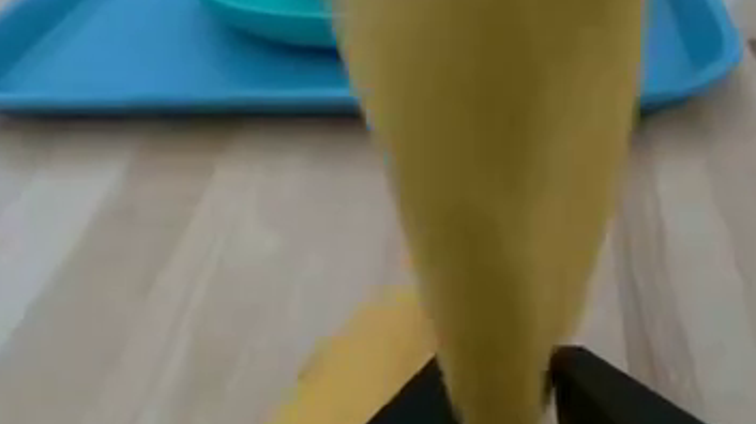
Operator: up or down, gripper frame, gripper line to the tray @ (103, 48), how far
Answer in cm.
Robot: Up: 2.6cm.
Operator: Robot self-check: advance 17cm in gripper direction; still short of the tray? (Y/N)
Robot: Y.
Operator: Determine the left-right offset of the tray from the fingertips. Answer in cm.
Robot: Left: 23.1cm.
